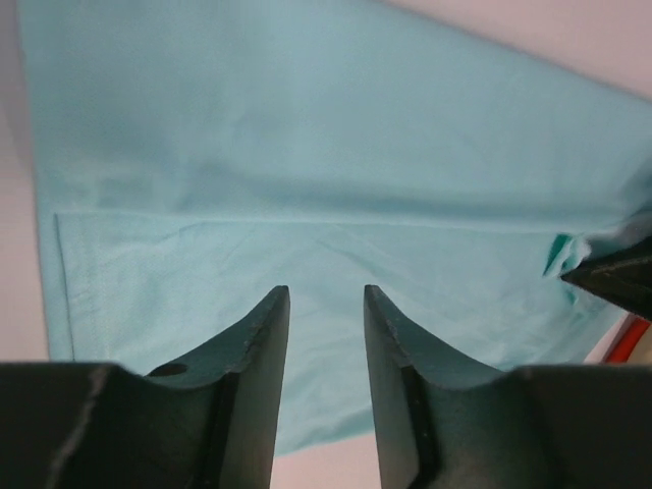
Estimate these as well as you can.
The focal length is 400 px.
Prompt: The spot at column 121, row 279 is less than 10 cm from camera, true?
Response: nope

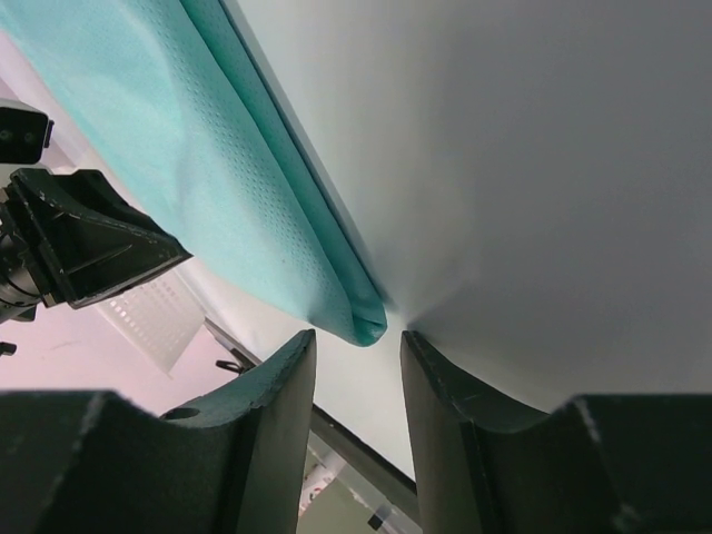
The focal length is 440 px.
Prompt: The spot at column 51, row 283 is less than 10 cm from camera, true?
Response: nope

